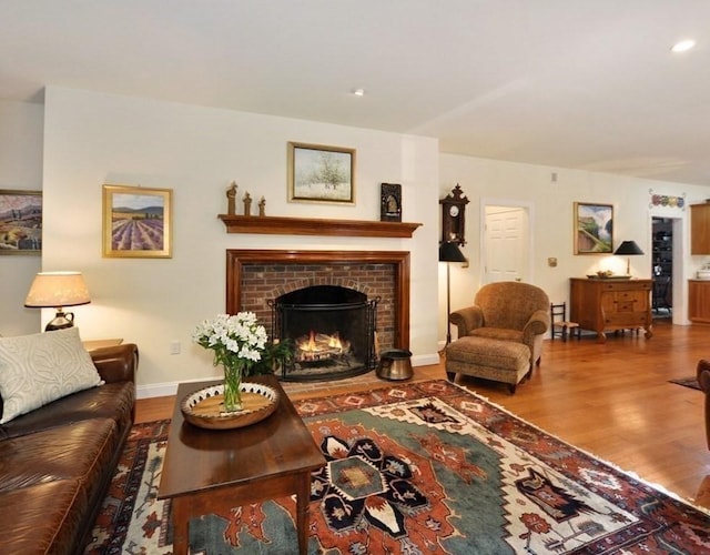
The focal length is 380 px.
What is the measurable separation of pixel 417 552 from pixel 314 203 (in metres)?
3.01

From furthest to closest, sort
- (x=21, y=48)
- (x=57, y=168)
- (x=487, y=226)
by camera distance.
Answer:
(x=487, y=226) → (x=57, y=168) → (x=21, y=48)

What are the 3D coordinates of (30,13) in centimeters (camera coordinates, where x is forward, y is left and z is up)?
(212, 182, 148)

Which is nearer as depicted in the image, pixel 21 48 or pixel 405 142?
pixel 21 48

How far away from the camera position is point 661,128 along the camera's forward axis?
13.0ft

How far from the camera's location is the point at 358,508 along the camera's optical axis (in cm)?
177

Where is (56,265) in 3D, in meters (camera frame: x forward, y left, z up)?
(3.05, 2.42, 0.09)

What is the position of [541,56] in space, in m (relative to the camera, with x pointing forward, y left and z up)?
(2.55, -1.26, 1.49)

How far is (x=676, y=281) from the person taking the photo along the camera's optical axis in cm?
698

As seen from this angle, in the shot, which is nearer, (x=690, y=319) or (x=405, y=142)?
(x=405, y=142)

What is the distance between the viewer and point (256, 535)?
1612 mm

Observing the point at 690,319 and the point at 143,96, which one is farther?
the point at 690,319

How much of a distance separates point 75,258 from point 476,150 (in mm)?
4414

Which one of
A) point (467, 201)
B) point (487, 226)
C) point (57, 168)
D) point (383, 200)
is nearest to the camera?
point (57, 168)

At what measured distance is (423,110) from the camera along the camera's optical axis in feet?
11.4

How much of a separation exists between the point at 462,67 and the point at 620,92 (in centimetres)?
148

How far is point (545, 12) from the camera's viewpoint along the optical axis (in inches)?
82.4

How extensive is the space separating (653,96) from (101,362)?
15.3 ft

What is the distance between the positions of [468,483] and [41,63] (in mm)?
3865

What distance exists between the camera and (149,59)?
261 centimetres

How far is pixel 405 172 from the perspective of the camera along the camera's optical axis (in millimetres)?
4160

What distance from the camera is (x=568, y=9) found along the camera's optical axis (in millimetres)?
2062

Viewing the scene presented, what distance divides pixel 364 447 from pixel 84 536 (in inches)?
55.8
